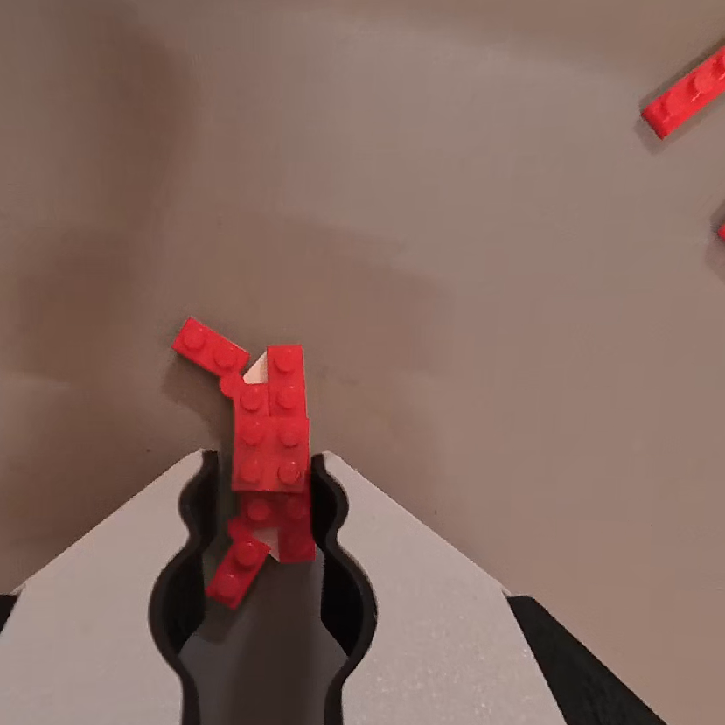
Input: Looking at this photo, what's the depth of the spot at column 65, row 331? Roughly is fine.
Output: 16 centimeters from the camera.
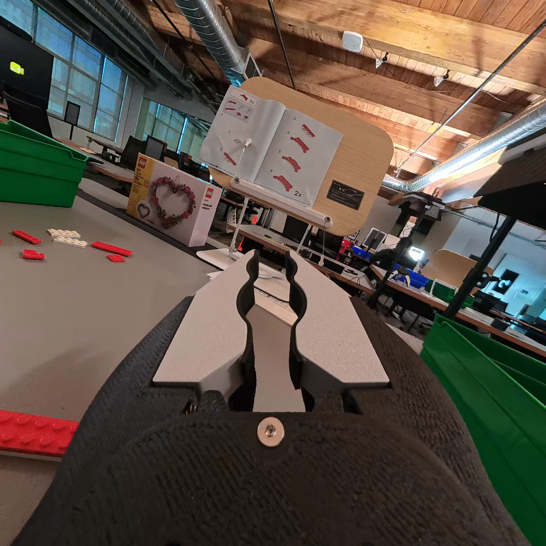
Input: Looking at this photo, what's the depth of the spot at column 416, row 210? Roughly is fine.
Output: 150 centimeters from the camera.
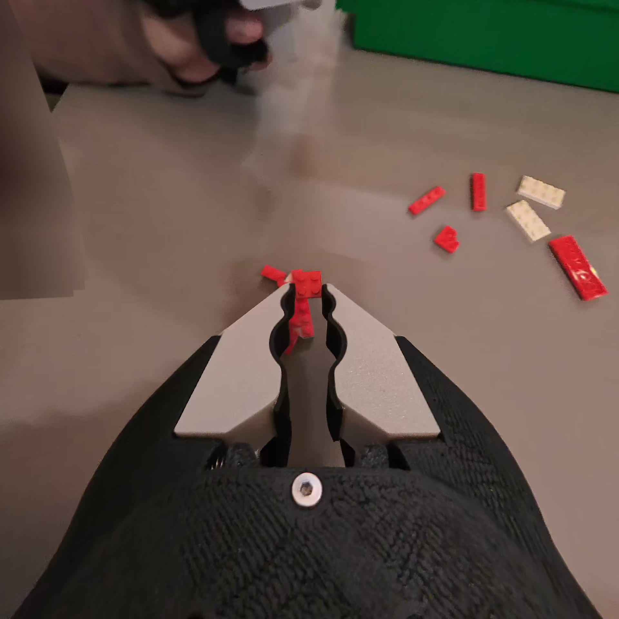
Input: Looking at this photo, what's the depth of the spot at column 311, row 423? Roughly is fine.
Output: 16 centimeters from the camera.
